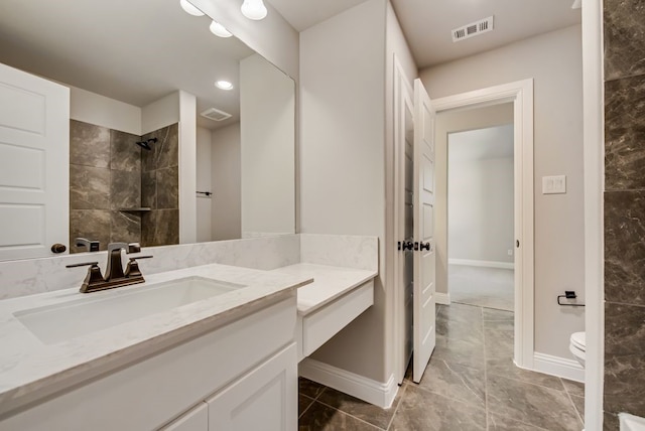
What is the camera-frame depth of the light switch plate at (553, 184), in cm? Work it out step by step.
Edge pixels: (541, 185), (566, 185)
True size across the line of sight: about 17.1 cm
Size in the image = 566 - 541 = 25 px
Focal length: about 270 px
Depth = focal length * true size / size in the image = 270 * 17.1 / 25 = 184.7 cm
